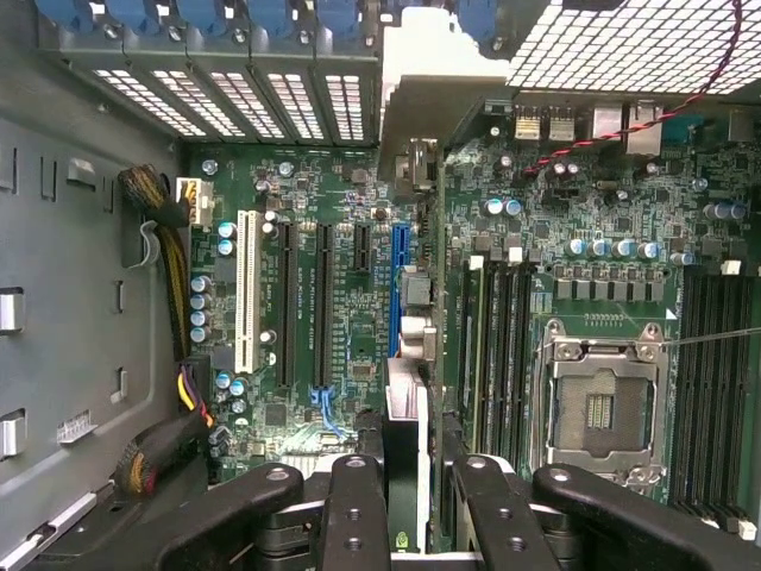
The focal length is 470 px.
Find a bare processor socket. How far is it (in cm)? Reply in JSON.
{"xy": [601, 411], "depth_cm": 25.8}
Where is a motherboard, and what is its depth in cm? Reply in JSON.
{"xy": [595, 226], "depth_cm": 25.6}
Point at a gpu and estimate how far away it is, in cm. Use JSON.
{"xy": [410, 464], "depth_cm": 12.2}
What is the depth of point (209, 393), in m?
0.255
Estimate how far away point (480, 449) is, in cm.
25.8
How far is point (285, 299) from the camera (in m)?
0.250
